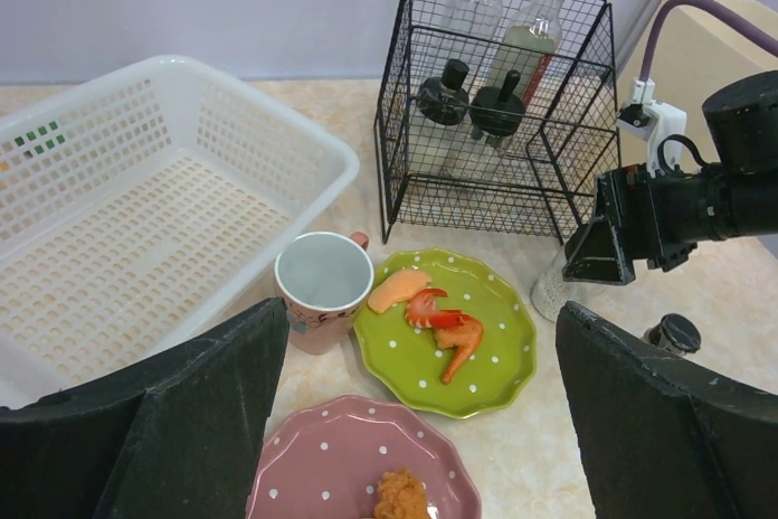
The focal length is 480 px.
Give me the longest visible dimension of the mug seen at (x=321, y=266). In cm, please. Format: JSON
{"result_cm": 11}
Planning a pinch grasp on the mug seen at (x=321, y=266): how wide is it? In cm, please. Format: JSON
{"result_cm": 7}
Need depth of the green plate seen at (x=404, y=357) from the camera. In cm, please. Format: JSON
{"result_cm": 47}
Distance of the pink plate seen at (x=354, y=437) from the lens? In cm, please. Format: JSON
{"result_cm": 41}
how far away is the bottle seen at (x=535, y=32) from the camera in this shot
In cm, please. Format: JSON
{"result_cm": 55}
